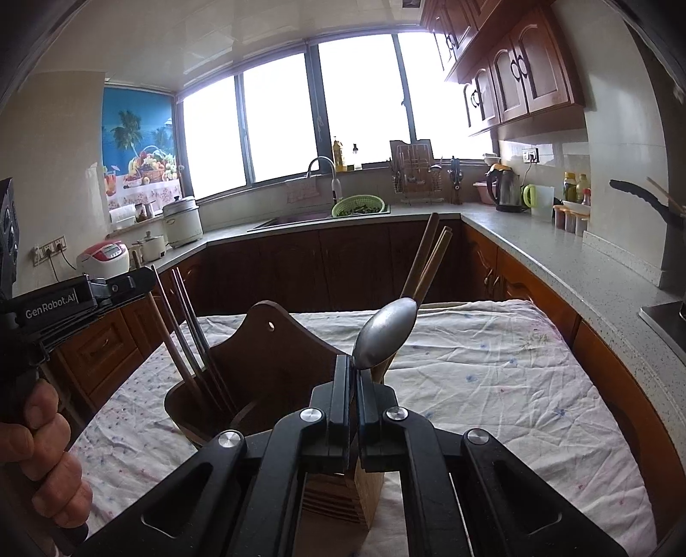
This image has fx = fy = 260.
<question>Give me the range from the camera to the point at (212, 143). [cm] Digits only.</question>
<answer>181.8</answer>
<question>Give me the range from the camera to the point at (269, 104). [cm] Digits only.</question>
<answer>165.5</answer>
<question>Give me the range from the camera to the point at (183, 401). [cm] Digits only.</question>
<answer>15.6</answer>
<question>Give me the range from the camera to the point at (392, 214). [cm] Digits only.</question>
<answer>125.6</answer>
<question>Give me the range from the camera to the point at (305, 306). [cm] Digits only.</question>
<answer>147.6</answer>
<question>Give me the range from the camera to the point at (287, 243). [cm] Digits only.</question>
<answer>132.8</answer>
